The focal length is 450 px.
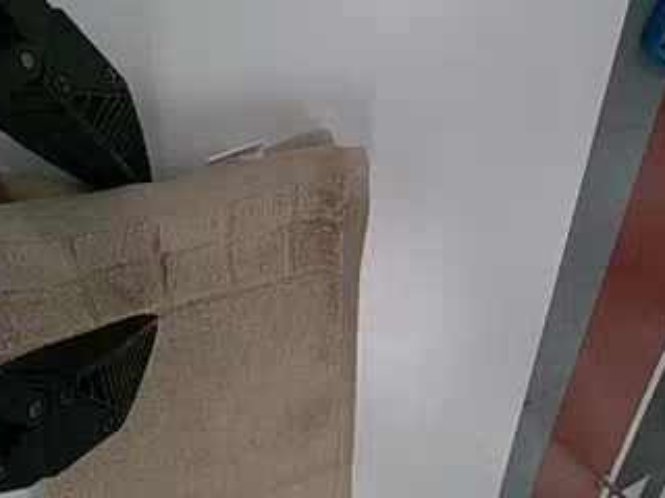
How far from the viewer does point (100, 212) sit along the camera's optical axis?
0.165m

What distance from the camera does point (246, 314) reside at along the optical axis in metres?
0.221

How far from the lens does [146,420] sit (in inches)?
8.60

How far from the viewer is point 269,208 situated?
0.652 ft

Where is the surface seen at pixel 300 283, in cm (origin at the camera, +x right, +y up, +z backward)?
(-1.6, -1.7, -22.7)

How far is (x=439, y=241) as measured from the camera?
0.888 ft

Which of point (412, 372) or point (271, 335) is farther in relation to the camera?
point (412, 372)

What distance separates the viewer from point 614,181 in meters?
1.723

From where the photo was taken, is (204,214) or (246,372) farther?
(246,372)

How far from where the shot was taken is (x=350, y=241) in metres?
0.223

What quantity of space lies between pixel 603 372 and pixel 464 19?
2.596 m

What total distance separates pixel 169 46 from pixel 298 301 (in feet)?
0.427

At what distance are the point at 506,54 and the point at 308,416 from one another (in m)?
0.229

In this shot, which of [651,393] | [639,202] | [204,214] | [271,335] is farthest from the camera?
[651,393]

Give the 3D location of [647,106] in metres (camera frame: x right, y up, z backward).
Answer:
(1.129, 0.512, -1.635)

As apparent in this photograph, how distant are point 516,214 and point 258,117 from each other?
18.4 centimetres

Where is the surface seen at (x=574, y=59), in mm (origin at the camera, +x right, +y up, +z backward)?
(139, 110, -261)

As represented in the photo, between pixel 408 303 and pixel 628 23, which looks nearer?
pixel 408 303

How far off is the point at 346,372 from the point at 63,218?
171 mm

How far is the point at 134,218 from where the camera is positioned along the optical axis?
0.173 metres

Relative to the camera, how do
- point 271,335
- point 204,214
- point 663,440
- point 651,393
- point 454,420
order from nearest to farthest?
point 204,214
point 271,335
point 454,420
point 651,393
point 663,440

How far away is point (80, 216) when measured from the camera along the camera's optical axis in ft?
0.535

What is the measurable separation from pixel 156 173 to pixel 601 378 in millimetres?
2693
